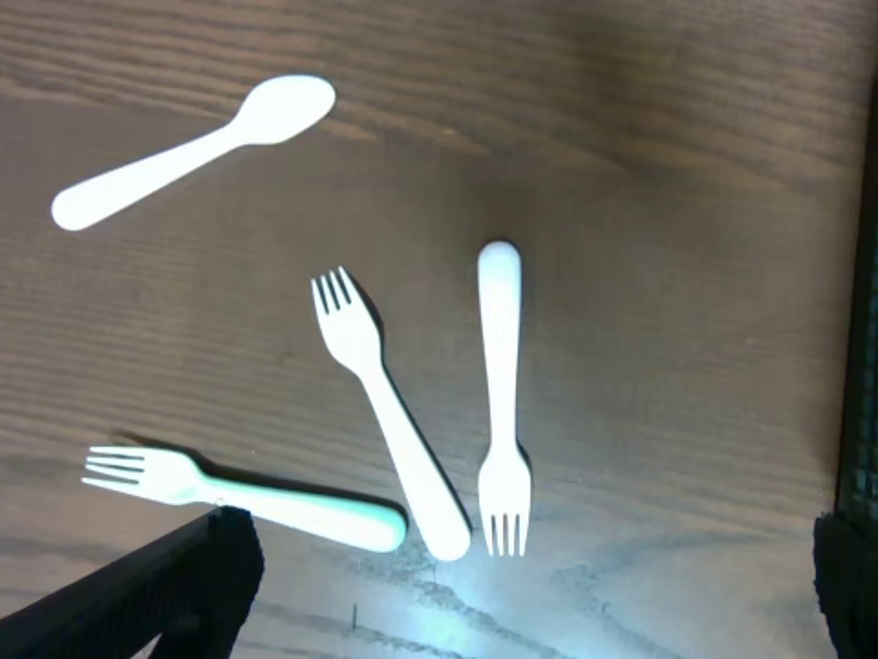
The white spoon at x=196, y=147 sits twelve inches from the gripper's fingertips.
